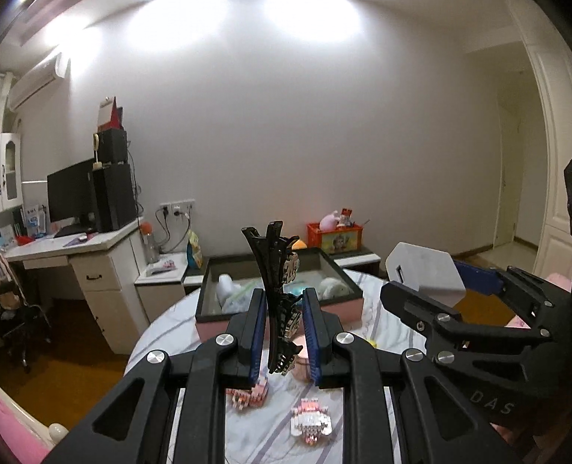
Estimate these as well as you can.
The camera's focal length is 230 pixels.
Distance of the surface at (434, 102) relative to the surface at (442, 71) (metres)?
0.477 metres
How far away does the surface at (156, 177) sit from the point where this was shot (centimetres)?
128.5 centimetres
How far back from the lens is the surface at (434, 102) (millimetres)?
1527 millimetres
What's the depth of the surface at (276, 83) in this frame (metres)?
1.276 metres
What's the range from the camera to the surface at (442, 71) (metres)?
1.448 metres
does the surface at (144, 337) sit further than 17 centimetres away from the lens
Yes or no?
yes
